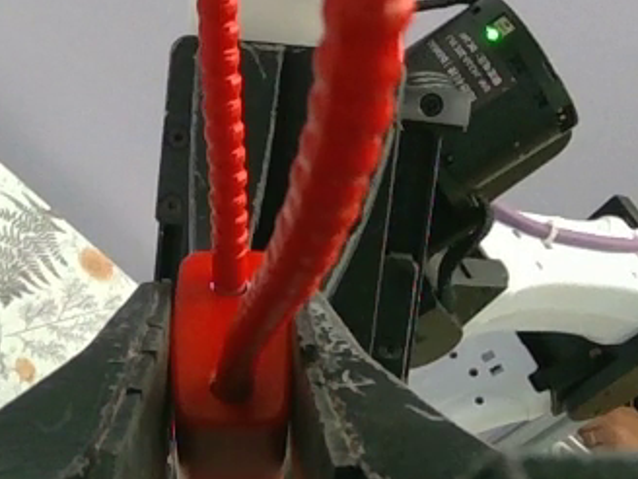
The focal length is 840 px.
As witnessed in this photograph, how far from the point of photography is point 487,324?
1.362 feet

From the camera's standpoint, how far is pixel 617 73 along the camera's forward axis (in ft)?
2.43

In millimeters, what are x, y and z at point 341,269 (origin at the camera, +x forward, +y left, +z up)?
(208, -5, -7)

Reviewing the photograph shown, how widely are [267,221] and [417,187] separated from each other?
50mm

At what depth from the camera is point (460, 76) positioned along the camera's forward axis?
0.937ft

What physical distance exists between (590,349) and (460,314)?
20.5 cm

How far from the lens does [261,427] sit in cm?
11.6

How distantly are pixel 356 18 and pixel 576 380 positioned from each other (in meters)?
0.52

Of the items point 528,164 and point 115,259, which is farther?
point 115,259

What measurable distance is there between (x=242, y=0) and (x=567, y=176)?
611 millimetres

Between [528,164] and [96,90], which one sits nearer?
[528,164]

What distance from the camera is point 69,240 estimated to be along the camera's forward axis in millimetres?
833

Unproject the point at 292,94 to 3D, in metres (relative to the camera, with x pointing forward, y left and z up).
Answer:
(0.211, 0.007, 0.037)

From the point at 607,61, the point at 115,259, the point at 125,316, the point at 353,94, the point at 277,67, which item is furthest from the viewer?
the point at 115,259

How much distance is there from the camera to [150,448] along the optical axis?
10.6 cm

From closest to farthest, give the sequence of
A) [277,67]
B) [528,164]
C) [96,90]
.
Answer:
[277,67], [528,164], [96,90]

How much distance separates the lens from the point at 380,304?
0.726 feet

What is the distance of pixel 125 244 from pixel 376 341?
697 millimetres

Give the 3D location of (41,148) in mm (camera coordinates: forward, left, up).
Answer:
(862, 295, 96)

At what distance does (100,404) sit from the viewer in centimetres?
8.9

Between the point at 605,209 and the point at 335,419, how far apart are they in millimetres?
485

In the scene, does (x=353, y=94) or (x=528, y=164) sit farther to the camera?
(x=528, y=164)

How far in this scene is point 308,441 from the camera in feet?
0.34
